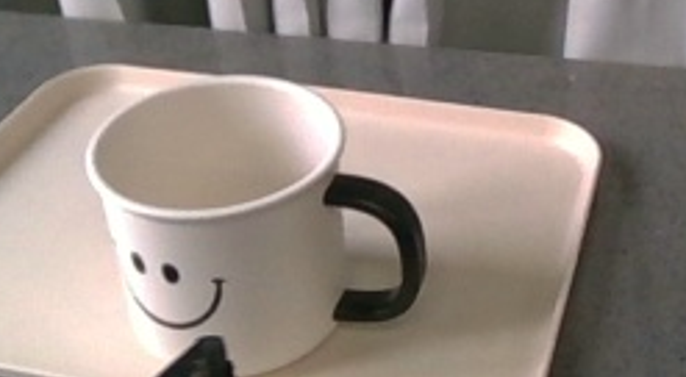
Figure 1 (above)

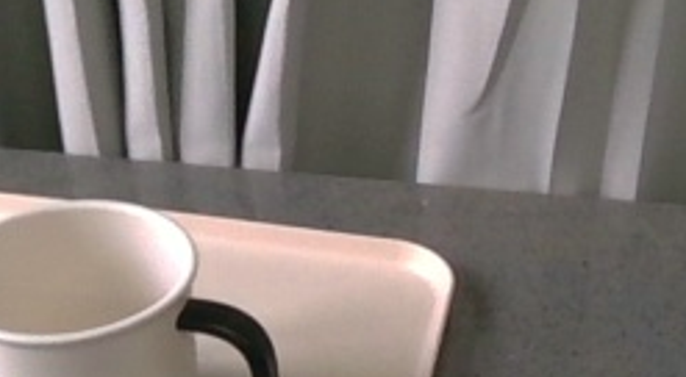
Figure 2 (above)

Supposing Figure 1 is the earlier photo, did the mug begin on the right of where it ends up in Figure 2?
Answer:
yes
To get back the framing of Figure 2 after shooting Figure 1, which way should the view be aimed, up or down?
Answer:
up
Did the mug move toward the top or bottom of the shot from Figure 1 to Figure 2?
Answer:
bottom
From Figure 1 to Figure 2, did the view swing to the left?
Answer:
no
